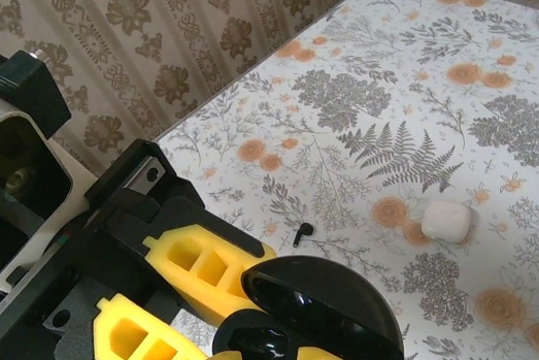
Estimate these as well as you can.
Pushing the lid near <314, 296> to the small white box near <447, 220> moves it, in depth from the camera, farther
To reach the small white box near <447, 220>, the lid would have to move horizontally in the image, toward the right.
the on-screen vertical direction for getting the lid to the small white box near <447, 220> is up
